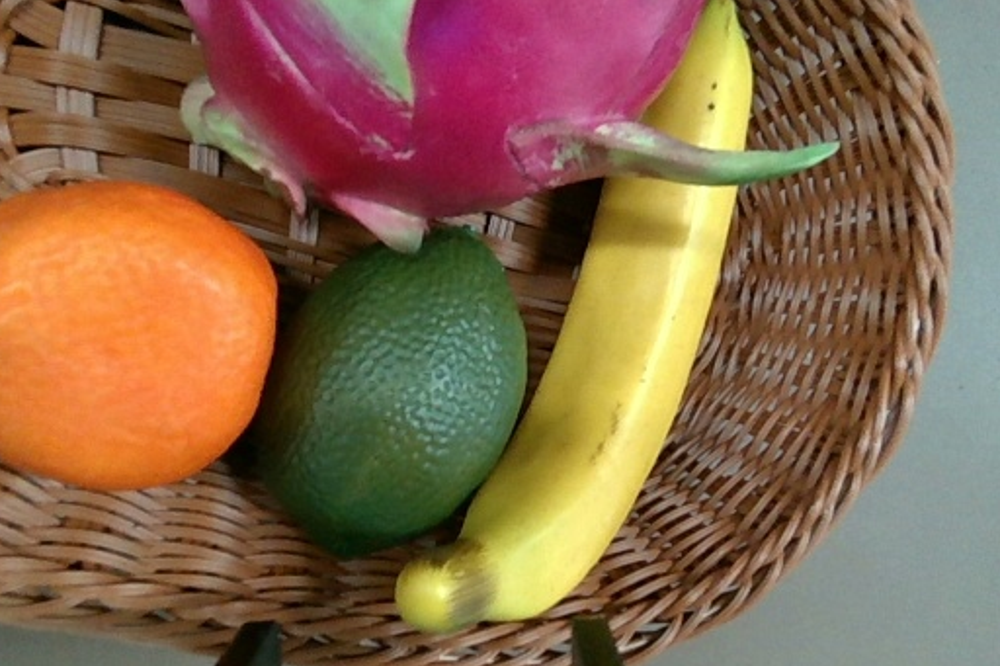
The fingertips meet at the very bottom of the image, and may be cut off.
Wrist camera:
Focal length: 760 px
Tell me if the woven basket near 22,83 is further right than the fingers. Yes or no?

No.

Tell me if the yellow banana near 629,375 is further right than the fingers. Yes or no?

Yes.

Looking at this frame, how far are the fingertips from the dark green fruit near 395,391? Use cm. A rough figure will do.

6 cm.

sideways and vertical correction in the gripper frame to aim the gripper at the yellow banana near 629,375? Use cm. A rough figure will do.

Right: 5 cm, up: 5 cm.

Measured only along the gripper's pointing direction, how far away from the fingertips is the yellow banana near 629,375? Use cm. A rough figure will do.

5 cm.

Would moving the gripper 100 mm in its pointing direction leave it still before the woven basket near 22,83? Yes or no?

No.

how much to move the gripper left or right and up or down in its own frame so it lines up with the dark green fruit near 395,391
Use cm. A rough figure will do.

Left: 1 cm, up: 5 cm.

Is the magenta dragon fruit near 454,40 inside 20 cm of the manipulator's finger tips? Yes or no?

Yes.

